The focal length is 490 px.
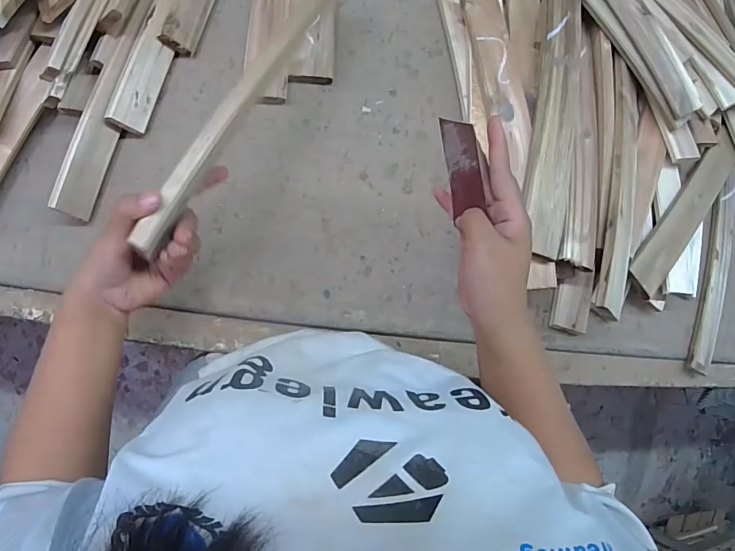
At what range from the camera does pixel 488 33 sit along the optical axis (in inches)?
20.81

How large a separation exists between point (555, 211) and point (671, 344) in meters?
0.325

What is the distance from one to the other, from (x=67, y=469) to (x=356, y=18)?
577mm

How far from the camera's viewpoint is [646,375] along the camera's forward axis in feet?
1.999

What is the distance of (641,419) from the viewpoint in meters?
1.577

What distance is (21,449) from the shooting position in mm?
297

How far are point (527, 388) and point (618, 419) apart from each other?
4.843 ft

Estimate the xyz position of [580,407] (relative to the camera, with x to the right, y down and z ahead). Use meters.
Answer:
(0.732, 0.429, 1.494)

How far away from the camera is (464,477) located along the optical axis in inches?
9.53

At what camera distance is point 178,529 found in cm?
18.1

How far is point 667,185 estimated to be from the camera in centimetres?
58.4

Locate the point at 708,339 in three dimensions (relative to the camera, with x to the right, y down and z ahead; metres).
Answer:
(0.533, 0.091, 0.613)

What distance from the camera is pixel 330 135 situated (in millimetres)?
528

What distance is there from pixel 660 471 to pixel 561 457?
1.779 metres

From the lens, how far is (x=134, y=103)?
0.459 meters

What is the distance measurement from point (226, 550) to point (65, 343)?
0.247m

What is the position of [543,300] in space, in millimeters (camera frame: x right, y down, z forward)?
(215, 29, 568)
